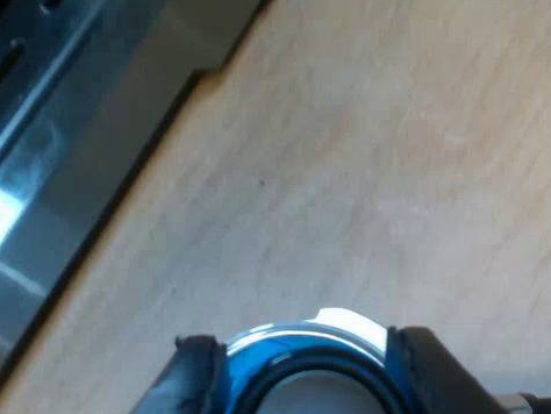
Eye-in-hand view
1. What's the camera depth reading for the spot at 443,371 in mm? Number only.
97
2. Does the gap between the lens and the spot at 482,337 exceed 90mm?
yes
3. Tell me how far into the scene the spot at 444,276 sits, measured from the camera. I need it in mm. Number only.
224
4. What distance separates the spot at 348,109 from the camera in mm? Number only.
252
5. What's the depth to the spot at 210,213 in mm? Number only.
242
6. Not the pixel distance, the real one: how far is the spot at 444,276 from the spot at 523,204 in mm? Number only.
36
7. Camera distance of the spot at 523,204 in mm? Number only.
231
